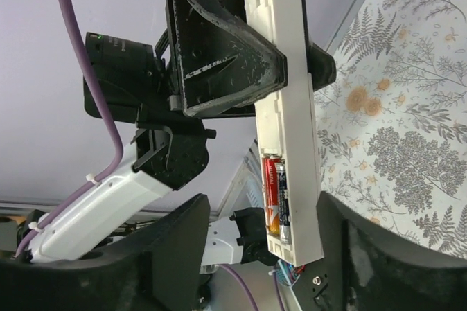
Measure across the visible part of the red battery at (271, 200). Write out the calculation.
True size ≈ 4.4 cm
Edges: (271, 156), (271, 234)
Size in the image = 234 - 156 = 78 px
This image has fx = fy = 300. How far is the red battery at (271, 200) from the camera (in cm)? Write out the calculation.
Distance = focal length * true size / size in the image = 300 * 4.4 / 78 = 16.9 cm
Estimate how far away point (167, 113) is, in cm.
29.1
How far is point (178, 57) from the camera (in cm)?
19.3
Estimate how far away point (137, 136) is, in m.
0.334
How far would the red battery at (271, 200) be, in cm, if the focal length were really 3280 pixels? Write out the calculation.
Distance = focal length * true size / size in the image = 3280 * 4.4 / 78 = 185.0 cm
